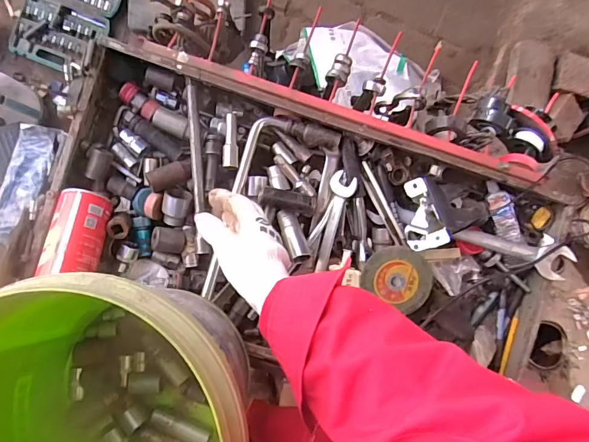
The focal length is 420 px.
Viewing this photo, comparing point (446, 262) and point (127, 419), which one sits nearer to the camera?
point (127, 419)

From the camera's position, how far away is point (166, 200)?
1.891 feet

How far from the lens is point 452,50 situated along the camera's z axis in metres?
1.247

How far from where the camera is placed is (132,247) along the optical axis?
571 millimetres

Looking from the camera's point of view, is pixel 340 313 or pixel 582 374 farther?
pixel 582 374

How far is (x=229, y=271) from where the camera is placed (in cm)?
42.8

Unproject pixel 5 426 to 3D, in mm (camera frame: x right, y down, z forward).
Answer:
(-284, 201, 414)

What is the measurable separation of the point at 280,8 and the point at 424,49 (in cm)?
44.2

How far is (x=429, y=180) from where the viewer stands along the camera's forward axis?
597mm

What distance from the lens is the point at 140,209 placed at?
580mm

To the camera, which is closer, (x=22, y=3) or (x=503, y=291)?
(x=503, y=291)

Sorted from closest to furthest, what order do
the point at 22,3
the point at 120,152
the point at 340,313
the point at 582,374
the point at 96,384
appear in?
1. the point at 340,313
2. the point at 96,384
3. the point at 120,152
4. the point at 22,3
5. the point at 582,374

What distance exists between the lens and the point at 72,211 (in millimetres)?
521

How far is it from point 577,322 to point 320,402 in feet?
4.257

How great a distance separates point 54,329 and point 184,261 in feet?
0.629

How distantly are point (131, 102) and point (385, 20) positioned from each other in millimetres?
925

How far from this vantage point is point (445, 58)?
4.128ft

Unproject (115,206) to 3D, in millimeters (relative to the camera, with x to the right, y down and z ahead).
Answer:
(-250, -21, 590)

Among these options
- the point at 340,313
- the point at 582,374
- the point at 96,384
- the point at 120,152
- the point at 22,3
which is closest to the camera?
the point at 340,313

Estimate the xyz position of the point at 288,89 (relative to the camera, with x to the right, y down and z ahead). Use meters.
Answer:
(-0.009, -0.184, 0.590)

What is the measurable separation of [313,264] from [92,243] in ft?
0.970

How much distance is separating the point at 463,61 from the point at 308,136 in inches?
35.62

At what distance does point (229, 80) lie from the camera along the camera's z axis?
562 mm
